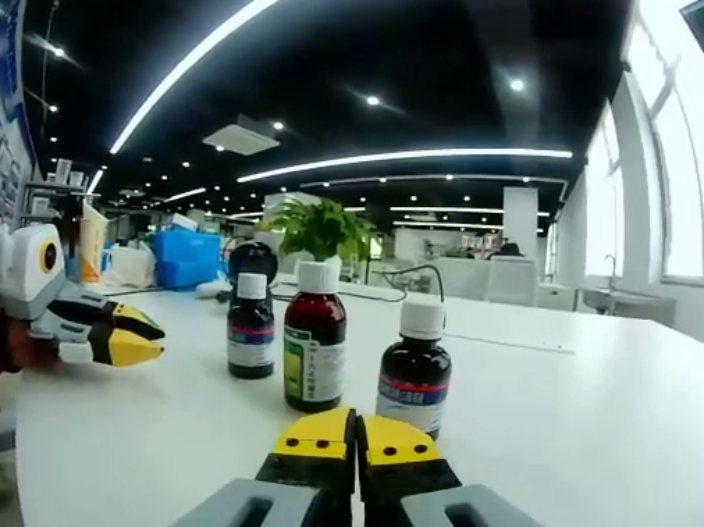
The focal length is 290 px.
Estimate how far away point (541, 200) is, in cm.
506.4
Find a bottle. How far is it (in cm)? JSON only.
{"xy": [315, 316], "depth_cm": 20.7}
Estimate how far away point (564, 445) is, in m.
0.15
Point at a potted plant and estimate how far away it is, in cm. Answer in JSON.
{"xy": [323, 230], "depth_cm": 92.4}
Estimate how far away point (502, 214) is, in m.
4.97
